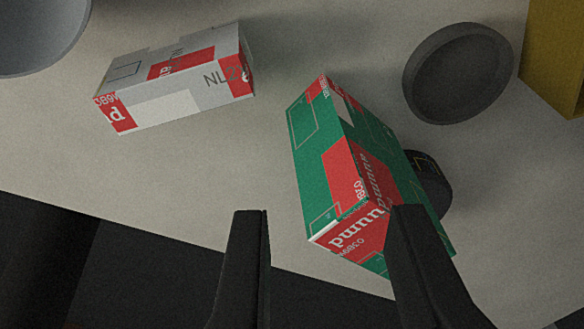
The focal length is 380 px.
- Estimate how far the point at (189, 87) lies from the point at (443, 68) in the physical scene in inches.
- 6.9 inches
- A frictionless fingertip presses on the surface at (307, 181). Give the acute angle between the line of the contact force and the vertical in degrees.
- 90 degrees
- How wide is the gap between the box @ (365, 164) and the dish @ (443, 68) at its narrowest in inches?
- 0.9 inches
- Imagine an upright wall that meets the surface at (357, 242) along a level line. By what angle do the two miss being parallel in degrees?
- 90 degrees
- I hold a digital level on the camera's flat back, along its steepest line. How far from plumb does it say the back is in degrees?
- 48 degrees
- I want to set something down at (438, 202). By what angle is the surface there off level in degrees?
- 0 degrees
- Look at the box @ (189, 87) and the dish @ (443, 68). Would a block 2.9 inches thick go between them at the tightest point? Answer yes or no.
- Yes
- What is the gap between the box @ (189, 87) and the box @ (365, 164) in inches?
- 1.7 inches
